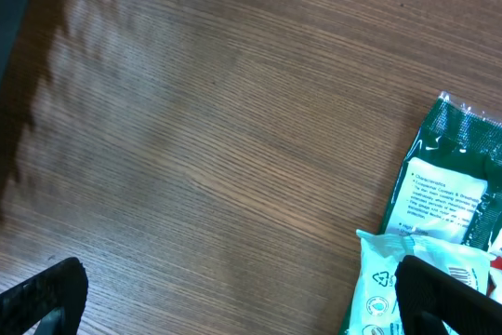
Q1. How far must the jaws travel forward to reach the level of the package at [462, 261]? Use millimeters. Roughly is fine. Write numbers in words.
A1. seventy-three millimetres

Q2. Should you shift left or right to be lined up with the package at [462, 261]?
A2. right

